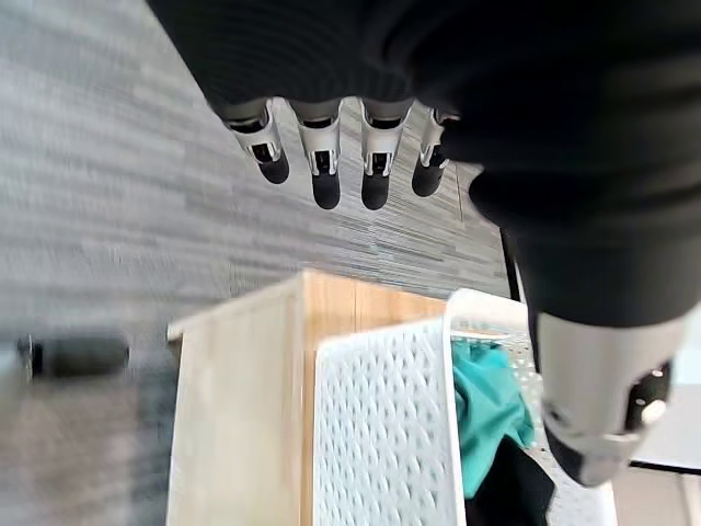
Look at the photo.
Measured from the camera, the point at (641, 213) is 5 cm away.
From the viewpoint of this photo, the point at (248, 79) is 8 cm away.
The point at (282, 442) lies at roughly 30 cm from the camera.
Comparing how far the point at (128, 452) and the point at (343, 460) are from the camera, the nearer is the point at (343, 460).
